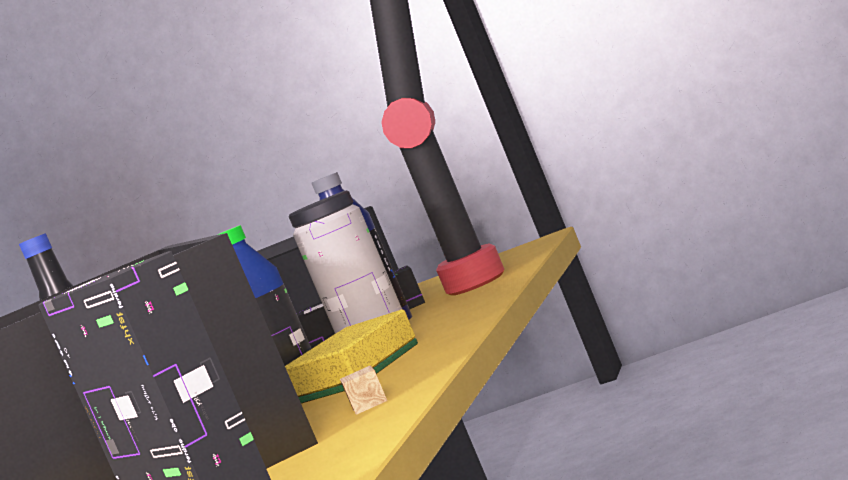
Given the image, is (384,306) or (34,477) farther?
(384,306)

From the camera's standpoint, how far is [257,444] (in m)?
0.967

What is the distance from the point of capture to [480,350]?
110.3 cm

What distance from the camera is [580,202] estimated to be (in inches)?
155.79

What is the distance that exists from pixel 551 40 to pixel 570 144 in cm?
31.1

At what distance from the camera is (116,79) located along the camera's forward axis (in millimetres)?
4168

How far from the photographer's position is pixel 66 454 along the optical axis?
928 mm

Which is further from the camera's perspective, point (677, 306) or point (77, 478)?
point (677, 306)

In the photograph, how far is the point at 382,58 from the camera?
1409 mm

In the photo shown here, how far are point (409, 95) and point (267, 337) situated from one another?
0.499 metres

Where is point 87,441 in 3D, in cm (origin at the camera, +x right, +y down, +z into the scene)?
(-23.7, 14.2, 93.2)

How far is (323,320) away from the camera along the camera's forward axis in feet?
4.776

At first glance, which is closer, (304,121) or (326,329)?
(326,329)

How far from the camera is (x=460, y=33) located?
12.484 ft

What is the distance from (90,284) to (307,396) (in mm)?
489

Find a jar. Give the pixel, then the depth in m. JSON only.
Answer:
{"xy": [343, 261], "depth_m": 1.270}

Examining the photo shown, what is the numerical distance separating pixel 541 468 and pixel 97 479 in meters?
2.506

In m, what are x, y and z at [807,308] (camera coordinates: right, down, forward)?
(1.101, 0.197, 3.803)
